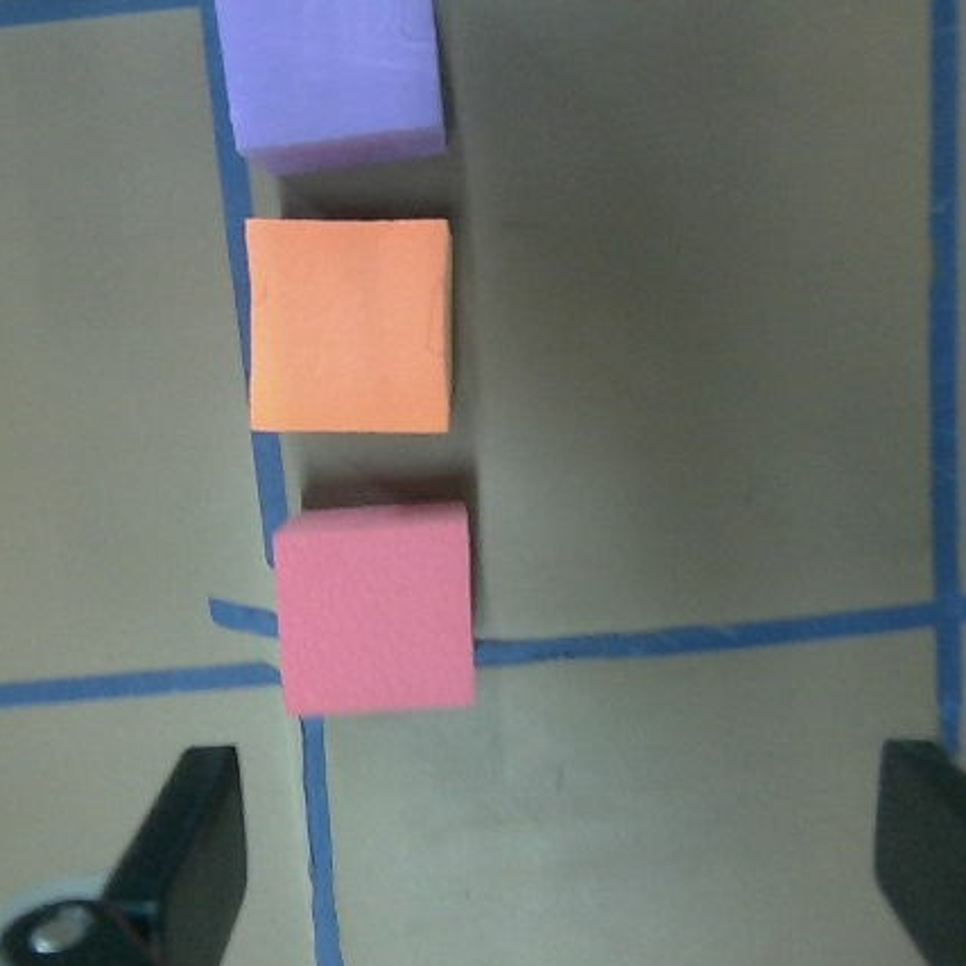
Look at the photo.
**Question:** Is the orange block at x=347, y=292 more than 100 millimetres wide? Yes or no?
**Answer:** no

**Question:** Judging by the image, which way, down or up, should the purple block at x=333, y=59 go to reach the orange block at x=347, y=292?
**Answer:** down

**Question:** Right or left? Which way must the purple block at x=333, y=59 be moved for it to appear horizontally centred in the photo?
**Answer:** right

